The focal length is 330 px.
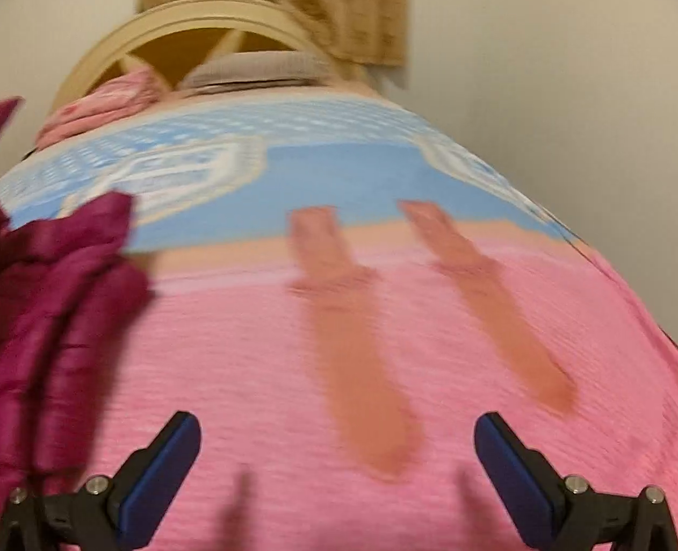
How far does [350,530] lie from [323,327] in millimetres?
126

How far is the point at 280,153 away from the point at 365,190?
182mm

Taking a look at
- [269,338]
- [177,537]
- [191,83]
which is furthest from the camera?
[191,83]

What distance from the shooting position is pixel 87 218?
199 mm

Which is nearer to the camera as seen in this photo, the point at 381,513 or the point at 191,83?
the point at 381,513

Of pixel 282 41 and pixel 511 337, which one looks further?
pixel 282 41

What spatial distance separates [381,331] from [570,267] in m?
0.272

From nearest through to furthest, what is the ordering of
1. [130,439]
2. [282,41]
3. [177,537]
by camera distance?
[177,537]
[130,439]
[282,41]

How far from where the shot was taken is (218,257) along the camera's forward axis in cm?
27.4

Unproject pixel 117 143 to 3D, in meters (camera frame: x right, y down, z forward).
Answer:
(-0.549, -0.354, 0.642)

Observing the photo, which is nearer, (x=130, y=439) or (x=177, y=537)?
(x=177, y=537)

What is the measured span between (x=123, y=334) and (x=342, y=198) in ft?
0.876

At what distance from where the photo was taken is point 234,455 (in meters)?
0.136

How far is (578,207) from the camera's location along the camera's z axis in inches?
40.81

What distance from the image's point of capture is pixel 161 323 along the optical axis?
205 mm

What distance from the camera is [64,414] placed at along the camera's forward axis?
115 millimetres

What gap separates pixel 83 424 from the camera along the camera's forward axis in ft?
0.415

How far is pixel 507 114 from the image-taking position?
1.355 meters

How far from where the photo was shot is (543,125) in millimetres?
1134

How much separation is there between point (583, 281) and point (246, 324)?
0.346 meters

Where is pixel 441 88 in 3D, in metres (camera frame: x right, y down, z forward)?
(0.587, -1.106, 1.623)

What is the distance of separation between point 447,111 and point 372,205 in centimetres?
175.1

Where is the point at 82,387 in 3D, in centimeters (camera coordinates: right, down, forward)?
(-14.7, 5.8, 13.6)
